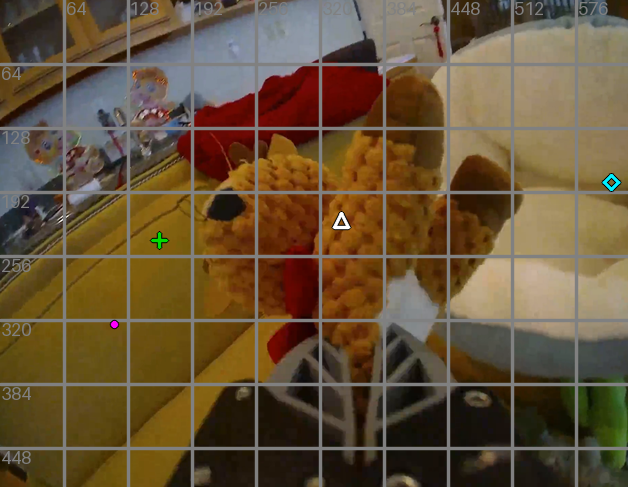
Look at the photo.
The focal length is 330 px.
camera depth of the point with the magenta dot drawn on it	0.564 m
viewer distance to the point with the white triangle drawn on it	0.111 m
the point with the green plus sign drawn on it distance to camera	0.621 m
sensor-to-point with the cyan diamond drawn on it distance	0.360 m
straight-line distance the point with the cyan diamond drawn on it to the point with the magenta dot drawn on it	0.792 m
